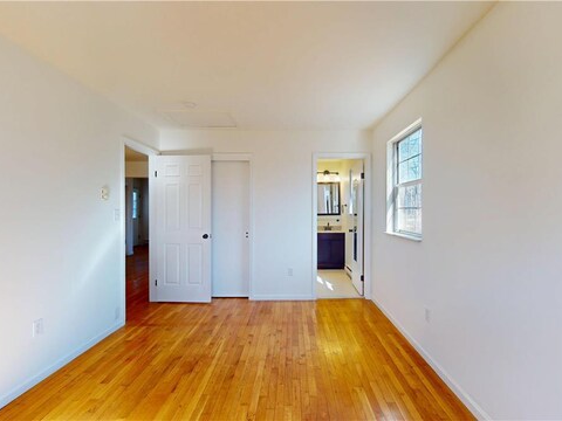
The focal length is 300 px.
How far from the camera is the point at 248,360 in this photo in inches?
99.3

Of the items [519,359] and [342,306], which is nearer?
[519,359]

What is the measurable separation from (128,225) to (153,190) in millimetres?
5210

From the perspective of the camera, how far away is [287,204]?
13.7 feet

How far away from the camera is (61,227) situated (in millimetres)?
2486

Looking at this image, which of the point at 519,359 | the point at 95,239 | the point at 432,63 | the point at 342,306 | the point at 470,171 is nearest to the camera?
the point at 519,359

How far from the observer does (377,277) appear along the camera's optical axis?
153 inches

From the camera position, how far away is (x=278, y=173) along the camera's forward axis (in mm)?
4192

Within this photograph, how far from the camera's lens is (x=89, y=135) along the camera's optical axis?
283 cm

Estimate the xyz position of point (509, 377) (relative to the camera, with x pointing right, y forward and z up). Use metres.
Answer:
(1.17, 1.49, -0.85)

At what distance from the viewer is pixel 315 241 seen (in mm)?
4179

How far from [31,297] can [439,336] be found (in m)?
2.97

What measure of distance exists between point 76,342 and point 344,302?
9.75ft

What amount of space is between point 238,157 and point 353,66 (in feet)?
7.49

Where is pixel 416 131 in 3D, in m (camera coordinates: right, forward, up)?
(1.33, 2.89, 0.77)

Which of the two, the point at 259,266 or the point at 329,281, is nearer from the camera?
the point at 259,266

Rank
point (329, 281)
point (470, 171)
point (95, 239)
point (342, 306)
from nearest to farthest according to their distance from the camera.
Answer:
point (470, 171) → point (95, 239) → point (342, 306) → point (329, 281)

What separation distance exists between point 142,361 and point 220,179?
8.24 feet

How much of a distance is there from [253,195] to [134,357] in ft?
7.63

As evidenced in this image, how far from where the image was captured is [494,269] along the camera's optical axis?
1.61 meters

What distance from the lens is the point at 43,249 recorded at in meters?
2.31

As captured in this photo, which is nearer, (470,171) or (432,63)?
(470,171)

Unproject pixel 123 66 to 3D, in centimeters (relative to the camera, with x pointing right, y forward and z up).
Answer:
(-121, 237, 112)
